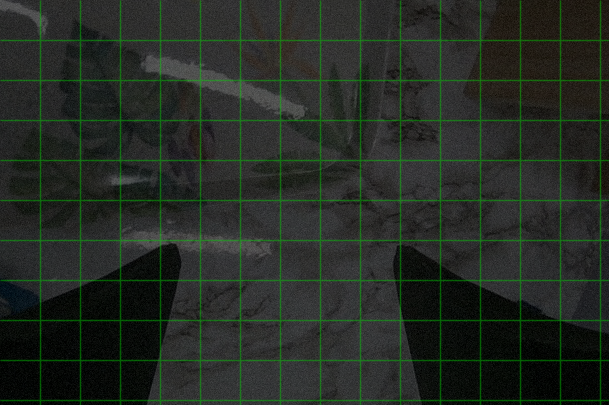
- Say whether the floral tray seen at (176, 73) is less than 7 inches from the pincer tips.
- yep
